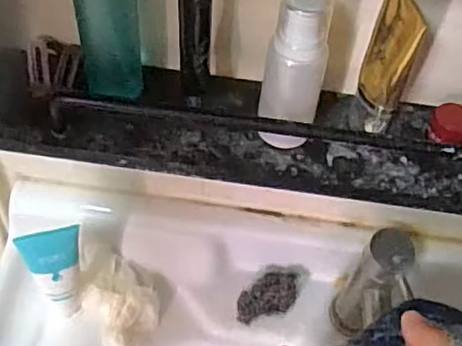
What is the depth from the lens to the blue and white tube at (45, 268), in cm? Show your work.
Edges: (66, 225), (66, 317)
Physical span across the view ≈ 9.5 cm
Apparent span = 317 - 225 = 92 px
Focal length ≈ 610 px
Distance = focal length × physical span / apparent span = 610 × 9.5 / 92 = 63.0 cm
